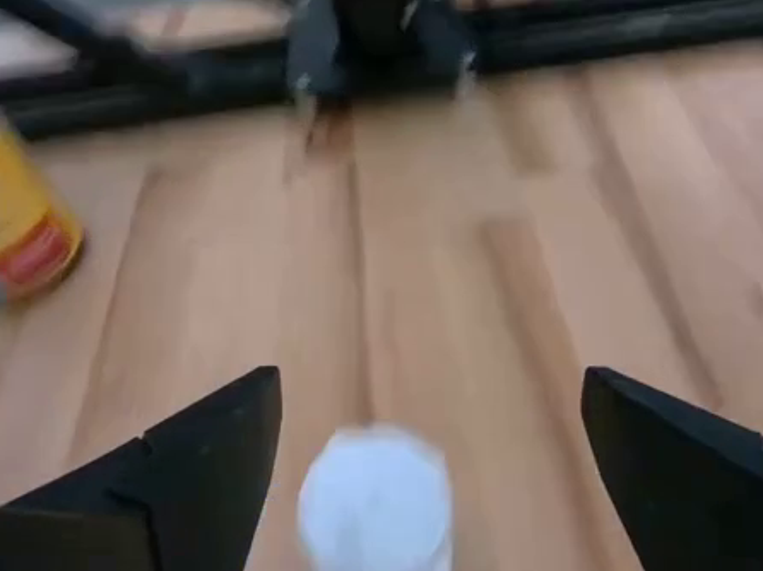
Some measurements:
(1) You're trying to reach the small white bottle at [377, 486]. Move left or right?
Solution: left
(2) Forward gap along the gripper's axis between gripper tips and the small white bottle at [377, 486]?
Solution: 18 mm
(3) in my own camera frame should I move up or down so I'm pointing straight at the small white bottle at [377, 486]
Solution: down
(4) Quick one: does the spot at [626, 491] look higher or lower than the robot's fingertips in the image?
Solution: lower
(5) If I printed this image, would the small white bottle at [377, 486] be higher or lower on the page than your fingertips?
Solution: lower
